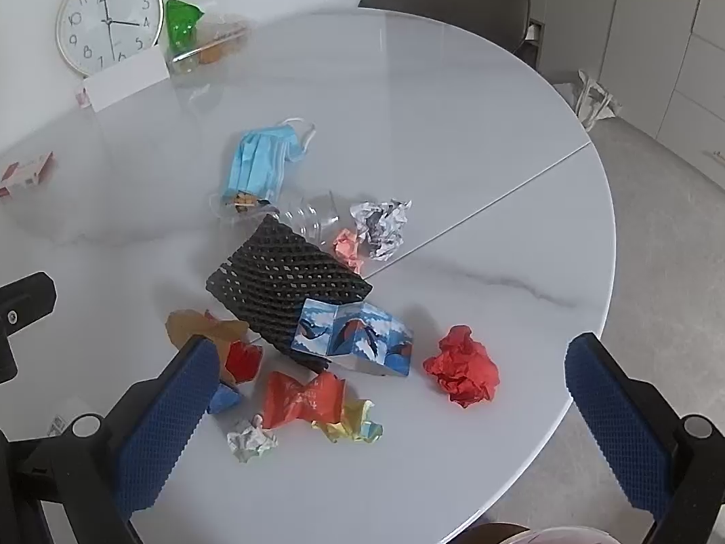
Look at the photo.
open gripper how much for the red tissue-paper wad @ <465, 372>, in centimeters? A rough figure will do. I'd estimate 5 centimeters.
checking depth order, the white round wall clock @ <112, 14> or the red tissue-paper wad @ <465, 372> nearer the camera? The red tissue-paper wad is nearer the lens.
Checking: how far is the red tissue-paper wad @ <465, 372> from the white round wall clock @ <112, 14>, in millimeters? Roughly 919 millimeters in a straight line.
